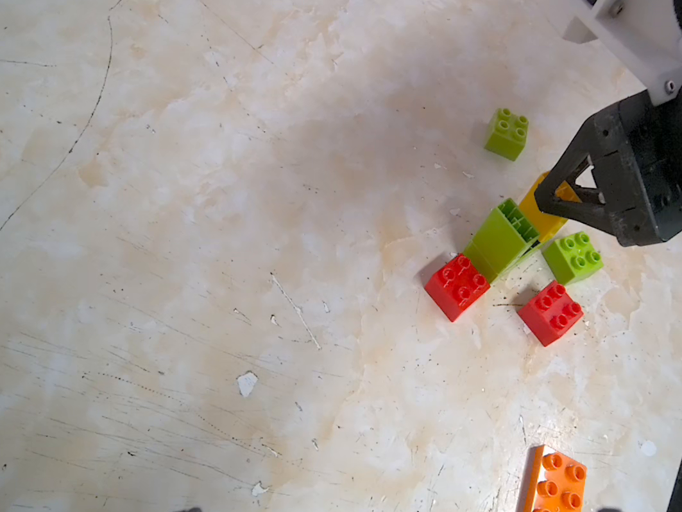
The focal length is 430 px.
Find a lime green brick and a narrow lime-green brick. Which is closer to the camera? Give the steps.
Lime green brick: pixel (507, 237), depth ~ 28.2 cm
Narrow lime-green brick: pixel (571, 256), depth ~ 33.3 cm
Comparison: 28.2 < 33.3
Answer: lime green brick
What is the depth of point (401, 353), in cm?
28.4
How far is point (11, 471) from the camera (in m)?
0.209
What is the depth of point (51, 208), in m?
0.266
